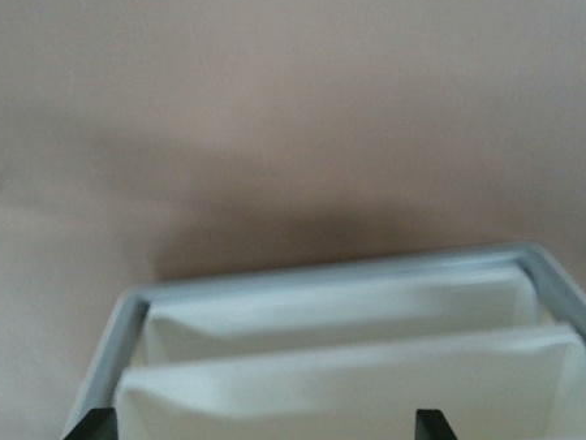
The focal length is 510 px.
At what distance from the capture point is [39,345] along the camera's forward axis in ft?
1.270

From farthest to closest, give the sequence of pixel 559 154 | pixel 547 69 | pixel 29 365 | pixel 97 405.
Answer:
pixel 29 365, pixel 559 154, pixel 547 69, pixel 97 405

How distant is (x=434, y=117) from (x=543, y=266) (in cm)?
12.1

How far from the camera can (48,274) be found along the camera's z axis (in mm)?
354

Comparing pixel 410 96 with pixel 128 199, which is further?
pixel 128 199

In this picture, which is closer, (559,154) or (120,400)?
(120,400)

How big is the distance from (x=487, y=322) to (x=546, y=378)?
0.206ft

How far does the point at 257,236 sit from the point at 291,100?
0.093m

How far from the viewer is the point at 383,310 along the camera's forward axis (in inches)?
13.13

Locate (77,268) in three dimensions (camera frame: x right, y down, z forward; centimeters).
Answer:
(-15.0, 3.4, 35.1)

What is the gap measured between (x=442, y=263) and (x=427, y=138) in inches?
3.33

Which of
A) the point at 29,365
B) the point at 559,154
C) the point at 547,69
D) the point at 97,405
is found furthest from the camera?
the point at 29,365

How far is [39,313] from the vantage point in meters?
0.371

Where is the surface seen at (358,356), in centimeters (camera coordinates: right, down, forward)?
(3.6, 7.5, 27.2)

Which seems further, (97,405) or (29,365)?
(29,365)

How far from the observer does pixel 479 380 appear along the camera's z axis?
27.5cm

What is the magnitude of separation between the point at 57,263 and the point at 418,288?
247 mm

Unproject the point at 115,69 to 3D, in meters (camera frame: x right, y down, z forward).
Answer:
(-0.099, -0.083, 0.286)

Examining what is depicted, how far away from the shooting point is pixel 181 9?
0.887 feet

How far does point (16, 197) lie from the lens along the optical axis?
0.325m

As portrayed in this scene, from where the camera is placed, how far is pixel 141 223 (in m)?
0.333

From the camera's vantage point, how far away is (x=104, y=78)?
0.288m

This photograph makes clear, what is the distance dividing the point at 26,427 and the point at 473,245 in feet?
1.327
